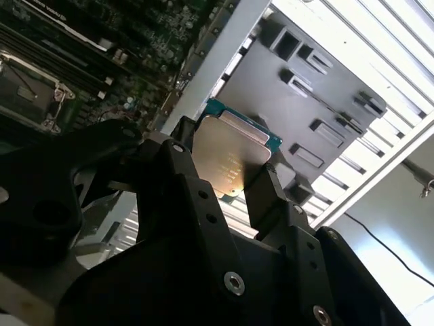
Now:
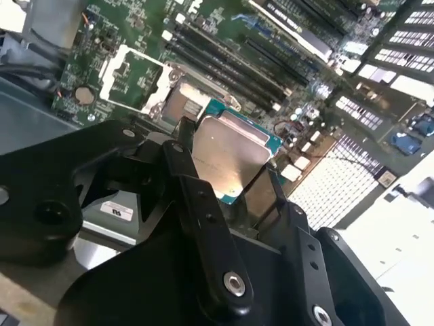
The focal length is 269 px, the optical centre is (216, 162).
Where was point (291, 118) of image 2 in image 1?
[125, 107]
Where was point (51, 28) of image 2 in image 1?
out of view
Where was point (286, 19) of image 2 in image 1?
[45, 7]
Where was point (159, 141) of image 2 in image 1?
on the gripper
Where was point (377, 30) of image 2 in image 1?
[191, 22]
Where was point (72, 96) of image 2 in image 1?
out of view
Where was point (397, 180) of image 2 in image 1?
hidden
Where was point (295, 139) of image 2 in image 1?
hidden
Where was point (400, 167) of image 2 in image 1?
hidden
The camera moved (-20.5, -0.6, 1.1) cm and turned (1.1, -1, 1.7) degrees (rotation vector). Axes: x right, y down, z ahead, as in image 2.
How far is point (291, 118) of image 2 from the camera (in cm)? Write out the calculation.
Same point in image 1: (125, 107)
Lens distortion: small
Corrected for the turn = (125, 107) rotated by (-1.1, 1, -1.7) degrees = (129, 115)
Parallax in x = 129 − 291 = -162 px
Pixels from centre = 129 − 216 = -87 px
Depth = (focal length × move right − pixels from centre × move ahead) / parallax = (269 × (-20.5) − (-87) × 1.1) / (-162) = (-5514.5 − (-95.7)) / (-162) = -5418.8 / (-162) = 33.4 cm
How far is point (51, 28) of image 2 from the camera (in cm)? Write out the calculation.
Same point in image 1: out of view, so can't triangulate
Depth ≈ 29.0 cm
